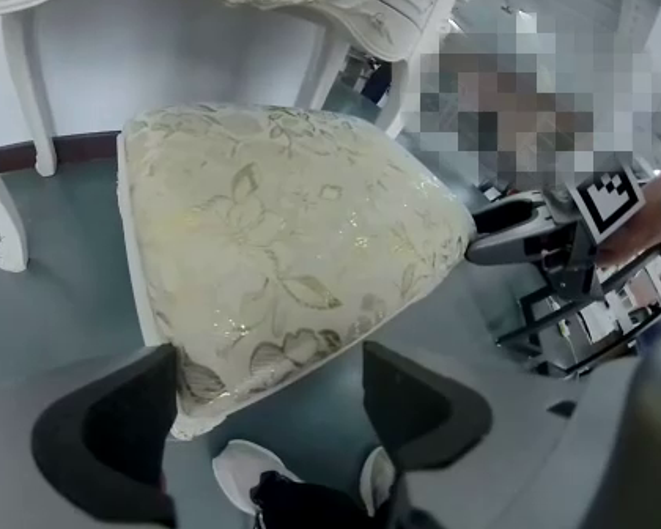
distance from camera to the stool at pixel <276, 240>: 10.8 centimeters
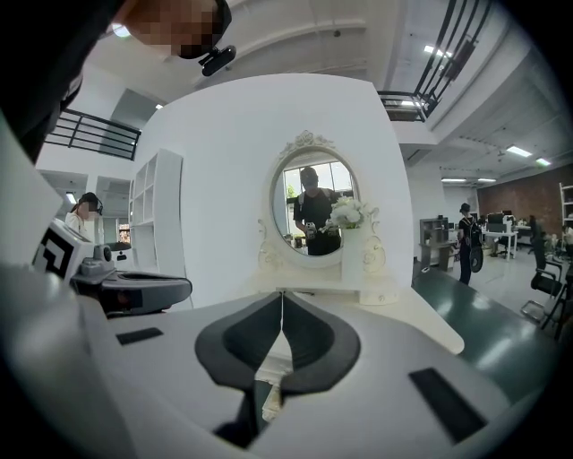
distance from camera to the point at <172, 166>: 91.6 centimeters
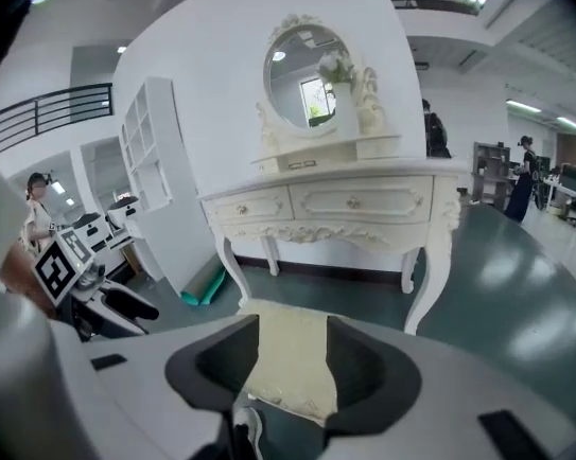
distance from camera to the point at <307, 246>: 110.0 centimeters
